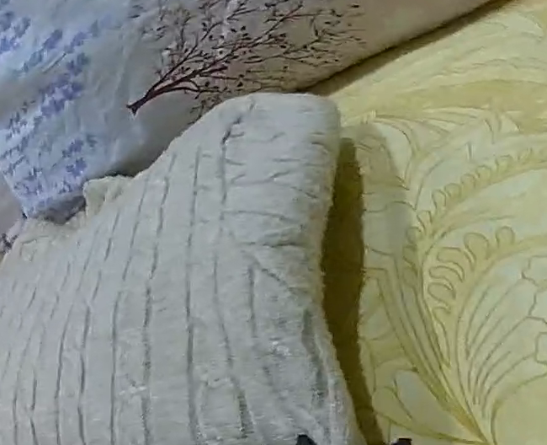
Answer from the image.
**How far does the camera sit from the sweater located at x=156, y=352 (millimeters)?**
About 145 mm.

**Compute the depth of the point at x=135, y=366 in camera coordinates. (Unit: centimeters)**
About 14.7 cm.

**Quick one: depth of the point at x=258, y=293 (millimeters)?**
About 140 mm.

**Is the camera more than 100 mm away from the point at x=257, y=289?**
Yes.

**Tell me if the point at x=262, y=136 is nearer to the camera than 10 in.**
Yes.

